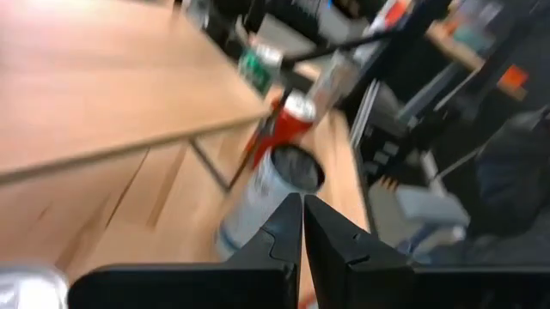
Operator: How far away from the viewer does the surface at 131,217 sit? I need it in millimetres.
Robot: 297 millimeters
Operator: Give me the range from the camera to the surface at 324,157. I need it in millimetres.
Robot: 545 millimeters
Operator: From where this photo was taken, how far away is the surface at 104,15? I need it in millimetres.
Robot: 260 millimeters
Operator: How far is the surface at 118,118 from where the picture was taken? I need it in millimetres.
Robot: 191 millimeters
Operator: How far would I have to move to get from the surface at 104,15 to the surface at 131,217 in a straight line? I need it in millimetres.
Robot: 203 millimeters
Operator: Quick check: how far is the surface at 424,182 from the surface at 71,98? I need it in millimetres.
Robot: 2711 millimeters
